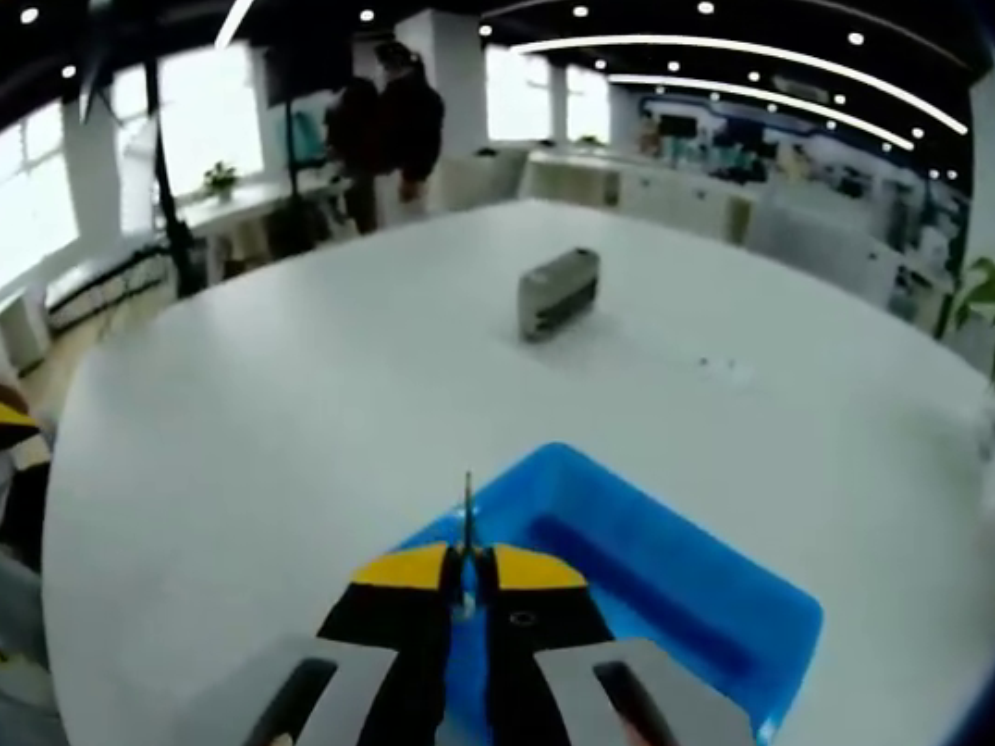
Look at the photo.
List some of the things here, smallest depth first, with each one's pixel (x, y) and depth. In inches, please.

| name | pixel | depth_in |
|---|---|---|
| gray box | [563, 289] | 14.6 |
| white desk | [241, 215] | 64.8 |
| green potted plant | [221, 178] | 89.7 |

